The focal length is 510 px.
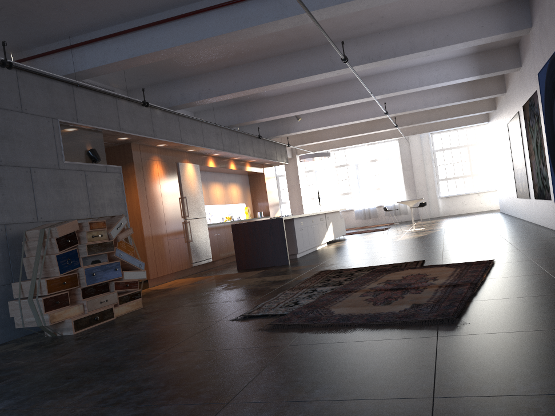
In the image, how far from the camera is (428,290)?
5038 mm

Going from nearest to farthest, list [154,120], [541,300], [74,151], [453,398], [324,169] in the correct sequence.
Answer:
[453,398]
[541,300]
[74,151]
[154,120]
[324,169]

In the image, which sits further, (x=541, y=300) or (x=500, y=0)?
(x=500, y=0)

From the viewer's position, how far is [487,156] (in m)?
21.8

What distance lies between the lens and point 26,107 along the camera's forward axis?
6.59 m

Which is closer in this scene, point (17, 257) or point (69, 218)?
point (17, 257)

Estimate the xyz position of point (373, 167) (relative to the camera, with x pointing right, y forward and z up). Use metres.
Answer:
(4.44, 23.29, 1.89)

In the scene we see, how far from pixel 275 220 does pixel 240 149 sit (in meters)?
3.62

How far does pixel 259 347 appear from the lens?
3.89 m

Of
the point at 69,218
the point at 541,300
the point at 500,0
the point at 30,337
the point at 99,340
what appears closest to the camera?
the point at 541,300

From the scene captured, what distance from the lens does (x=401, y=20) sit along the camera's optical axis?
852cm

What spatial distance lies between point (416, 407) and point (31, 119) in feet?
20.1

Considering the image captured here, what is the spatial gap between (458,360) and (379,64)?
7245 mm

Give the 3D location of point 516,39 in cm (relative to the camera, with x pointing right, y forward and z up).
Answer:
(500, 1048, 352)

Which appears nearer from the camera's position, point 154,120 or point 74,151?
point 74,151

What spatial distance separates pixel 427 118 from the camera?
669 inches

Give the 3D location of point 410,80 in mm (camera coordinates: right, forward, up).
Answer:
(3038, 11567, 2927)

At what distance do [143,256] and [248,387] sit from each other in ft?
22.6

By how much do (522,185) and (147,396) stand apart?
1211cm

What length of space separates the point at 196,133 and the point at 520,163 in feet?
26.6

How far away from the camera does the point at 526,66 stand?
10229 millimetres

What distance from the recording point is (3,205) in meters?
6.04

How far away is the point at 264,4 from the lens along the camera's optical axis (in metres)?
6.57
